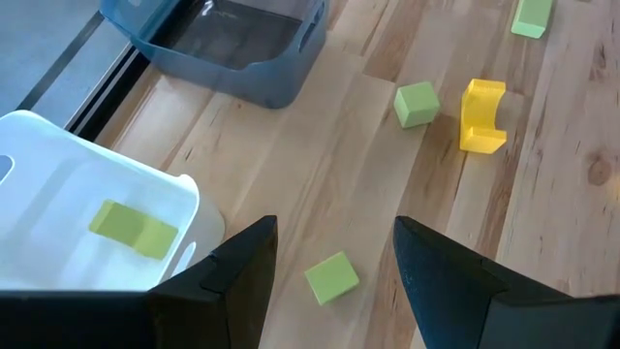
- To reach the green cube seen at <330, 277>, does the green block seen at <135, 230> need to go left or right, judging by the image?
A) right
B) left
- A
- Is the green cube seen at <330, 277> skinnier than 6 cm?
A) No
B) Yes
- B
